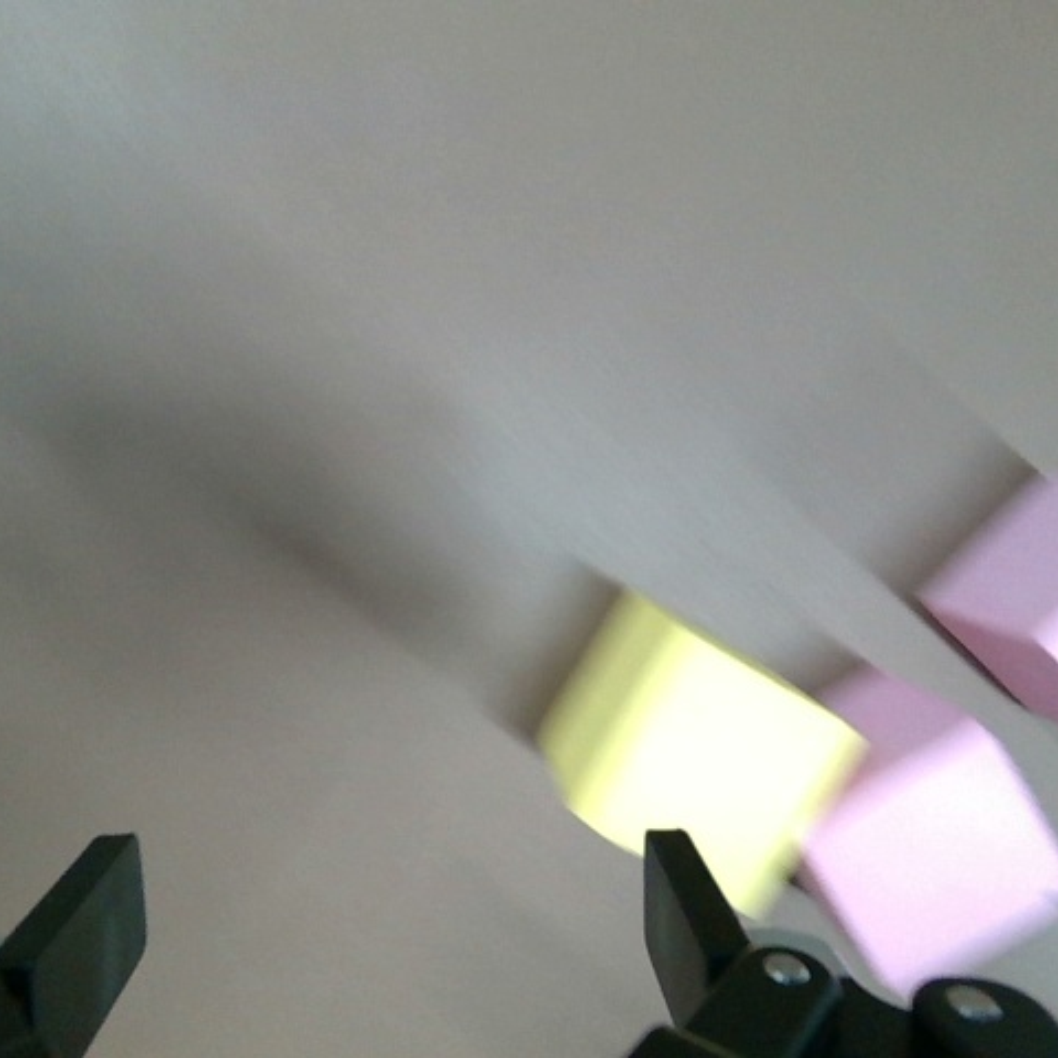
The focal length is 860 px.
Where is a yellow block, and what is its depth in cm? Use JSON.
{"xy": [664, 737], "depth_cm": 24.5}
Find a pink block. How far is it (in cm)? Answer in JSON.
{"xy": [1048, 594], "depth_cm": 25.0}
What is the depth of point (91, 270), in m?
0.274
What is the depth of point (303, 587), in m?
0.287
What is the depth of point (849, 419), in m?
0.288
